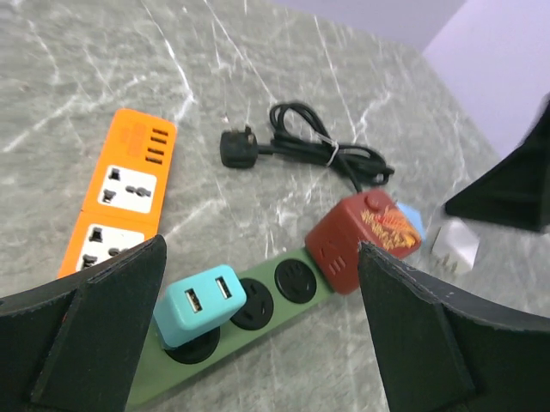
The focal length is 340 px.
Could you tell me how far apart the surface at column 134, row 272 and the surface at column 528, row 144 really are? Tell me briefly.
approx 27.3 centimetres
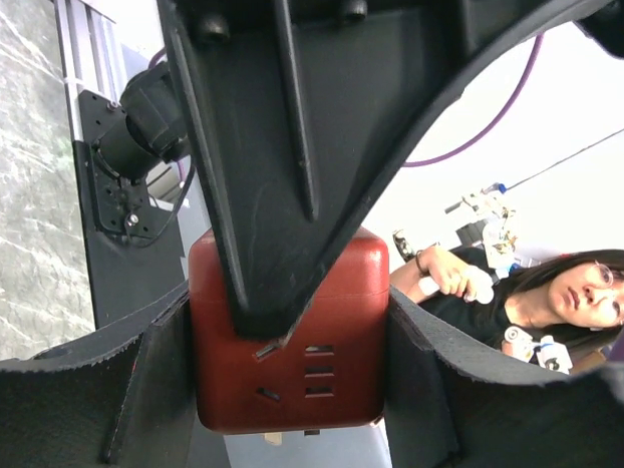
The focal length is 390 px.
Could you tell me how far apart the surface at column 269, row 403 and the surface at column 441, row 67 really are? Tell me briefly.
approx 9.7 centimetres
